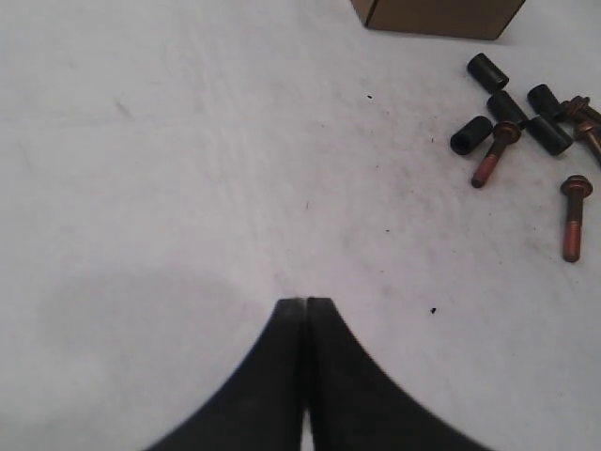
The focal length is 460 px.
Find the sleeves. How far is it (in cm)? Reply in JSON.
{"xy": [488, 71], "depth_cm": 39.1}
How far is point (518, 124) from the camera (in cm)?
36.2
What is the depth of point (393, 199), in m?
0.293
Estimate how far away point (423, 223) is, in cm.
28.9
